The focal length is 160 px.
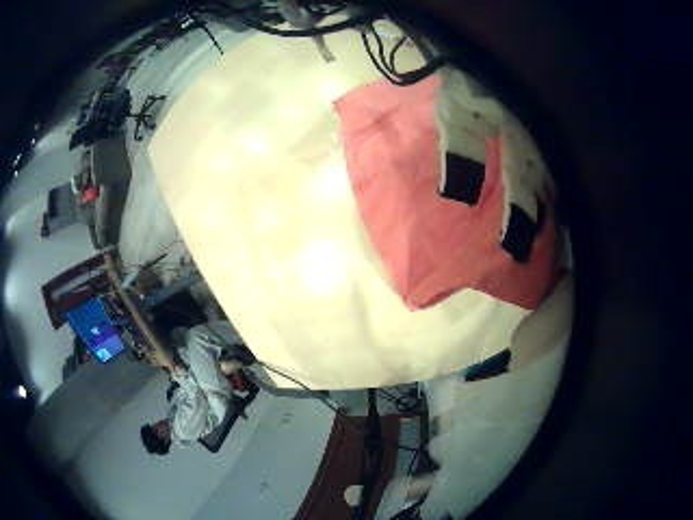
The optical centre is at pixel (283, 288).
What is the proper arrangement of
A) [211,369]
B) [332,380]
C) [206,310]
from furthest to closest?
1. [206,310]
2. [211,369]
3. [332,380]

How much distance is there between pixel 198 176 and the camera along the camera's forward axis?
0.240 meters

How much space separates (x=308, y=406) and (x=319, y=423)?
0.841 ft

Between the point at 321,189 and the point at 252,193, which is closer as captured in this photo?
the point at 321,189

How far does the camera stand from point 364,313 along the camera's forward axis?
23.0 centimetres

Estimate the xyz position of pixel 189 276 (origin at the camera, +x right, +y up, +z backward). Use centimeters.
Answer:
(-68.2, 8.9, -107.7)

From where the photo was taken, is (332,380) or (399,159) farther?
(332,380)

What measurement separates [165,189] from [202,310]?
1795mm

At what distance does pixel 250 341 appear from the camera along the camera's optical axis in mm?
381

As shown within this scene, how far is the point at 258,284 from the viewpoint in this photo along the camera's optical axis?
0.951ft

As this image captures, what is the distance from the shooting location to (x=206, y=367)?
0.929 m

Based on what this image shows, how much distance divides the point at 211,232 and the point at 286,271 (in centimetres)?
16.6

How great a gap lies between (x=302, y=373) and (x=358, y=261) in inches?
11.55

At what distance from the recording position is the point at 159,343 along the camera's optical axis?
2.478 ft

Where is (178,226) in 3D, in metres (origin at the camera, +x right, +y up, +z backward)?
(-0.238, 0.142, -0.316)

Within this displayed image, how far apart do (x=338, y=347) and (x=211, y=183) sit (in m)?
0.374

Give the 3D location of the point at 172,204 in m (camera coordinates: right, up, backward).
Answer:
(-0.252, 0.191, -0.297)

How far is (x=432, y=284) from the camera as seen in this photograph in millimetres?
132

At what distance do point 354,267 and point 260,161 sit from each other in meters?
0.199

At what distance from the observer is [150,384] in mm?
1445

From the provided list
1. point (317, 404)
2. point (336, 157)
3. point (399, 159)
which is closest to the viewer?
point (399, 159)

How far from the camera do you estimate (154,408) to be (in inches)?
49.73
